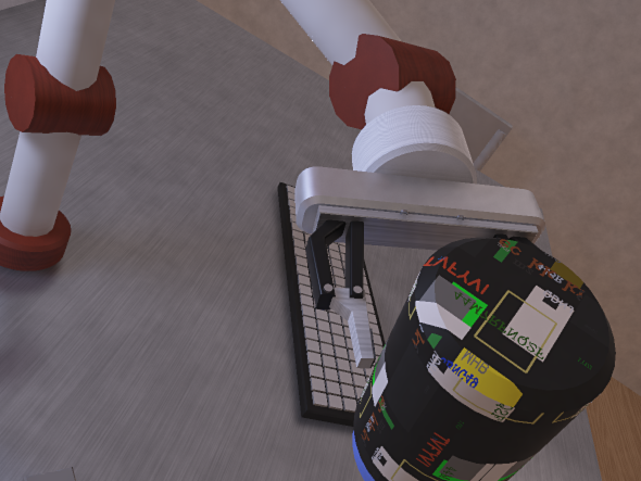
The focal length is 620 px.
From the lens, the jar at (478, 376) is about 21.8 centimeters away.
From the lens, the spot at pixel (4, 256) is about 62.3 centimeters away.
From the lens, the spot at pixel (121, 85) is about 100.5 centimeters away.
